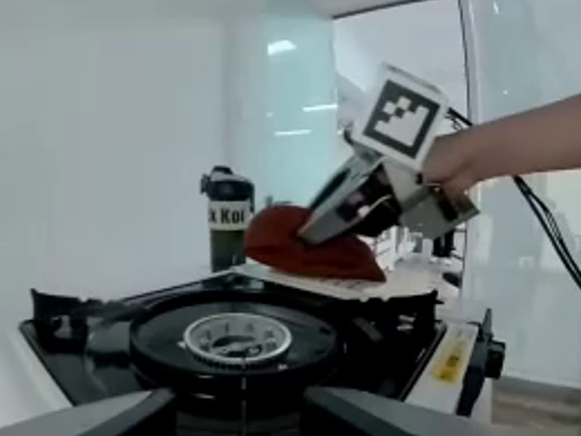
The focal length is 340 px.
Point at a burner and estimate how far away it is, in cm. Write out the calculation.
Location: (240, 338)
Endpoints: (182, 339), (291, 339)
Size in the image = 291 - 182 = 109 px
Physical size ≈ 6.7 cm
Distance = focal length · physical size / size in the image = 340 · 6.7 / 109 = 20.9 cm
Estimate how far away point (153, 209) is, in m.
1.256
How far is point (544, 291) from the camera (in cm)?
149.3
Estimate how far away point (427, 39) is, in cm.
200.8
